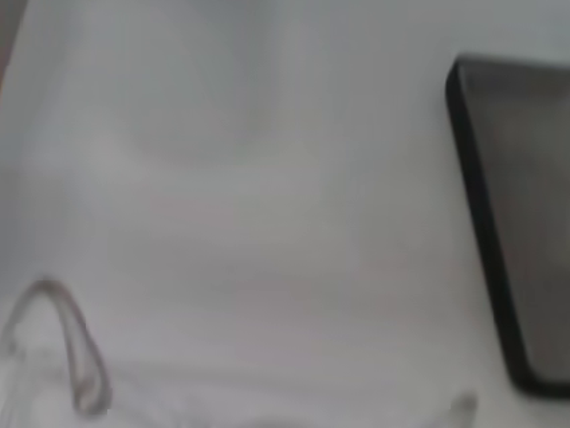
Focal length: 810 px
<question>How much distance lies between the spot at [44, 230] and the spot at [227, 148], point to point?
A) 8.2 cm
B) 12.6 cm</question>
<answer>A</answer>
<question>Quick one: depth of the spot at [232, 73]?
A) 73.7 cm
B) 8.6 cm
C) 17.6 cm
D) 36.0 cm</question>
<answer>D</answer>
<question>depth from camera for the spot at [311, 322]
A) 30.0 cm
B) 21.2 cm</question>
<answer>A</answer>
<question>Give me the range from the camera to the spot at [227, 148].
A) 13.0 cm
B) 33.7 cm
C) 8.0 cm
D) 20.9 cm</question>
<answer>B</answer>
<question>What distance separates the spot at [421, 346] from the camera?
A) 7.5 cm
B) 30.4 cm
C) 15.0 cm</question>
<answer>B</answer>
<question>Any idea how far the spot at [421, 346] is from the spot at [232, 73]?
A) 14.5 cm
B) 7.2 cm</question>
<answer>A</answer>
